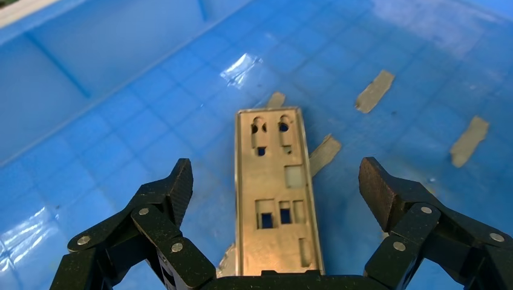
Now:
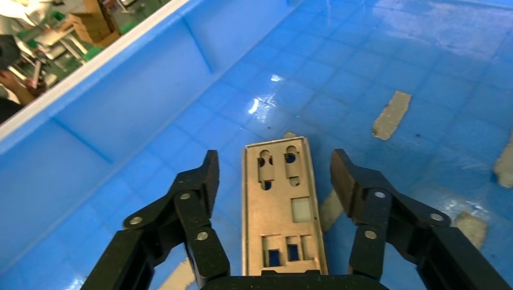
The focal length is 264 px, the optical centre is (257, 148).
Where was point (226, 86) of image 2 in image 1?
[218, 38]
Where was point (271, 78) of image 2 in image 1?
[265, 38]
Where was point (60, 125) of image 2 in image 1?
[36, 44]
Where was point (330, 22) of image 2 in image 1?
out of view
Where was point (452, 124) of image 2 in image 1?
[424, 107]
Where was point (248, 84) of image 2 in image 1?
[241, 40]
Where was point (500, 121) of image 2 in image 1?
[463, 111]
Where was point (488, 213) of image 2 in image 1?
[439, 186]
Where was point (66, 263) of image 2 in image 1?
[31, 193]
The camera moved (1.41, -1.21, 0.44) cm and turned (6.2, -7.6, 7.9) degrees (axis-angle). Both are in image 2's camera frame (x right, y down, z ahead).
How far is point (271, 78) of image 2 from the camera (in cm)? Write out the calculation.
In image 1: (265, 38)
Lens distortion: small
Without the rotation = (265, 38) rotated by (-6.2, 7.6, -7.9) degrees = (286, 67)
Disparity in x = 286 − 271 = 15 px
Pixels from centre = 286 − 257 = 29 px
Depth = (focal length × move right − pixels from centre × move ahead) / disparity = (264 × 1.41 − 29 × 0.44) / 15 = (372.24 − 12.76) / 15 = 359.48 / 15 = 24.0 cm
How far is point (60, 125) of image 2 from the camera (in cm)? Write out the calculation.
In image 1: (36, 44)
Lens distortion: small
Without the rotation = (36, 44) rotated by (-6.2, 7.6, -7.9) degrees = (86, 109)
Disparity in x = 86 − 60 = 26 px
Pixels from centre = 86 − 257 = -171 px
Depth = (focal length × move right − pixels from centre × move ahead) / disparity = (264 × 1.41 − (-171) × 0.44) / 26 = (372.24 − (-75.24)) / 26 = 447.48 / 26 = 17.2 cm
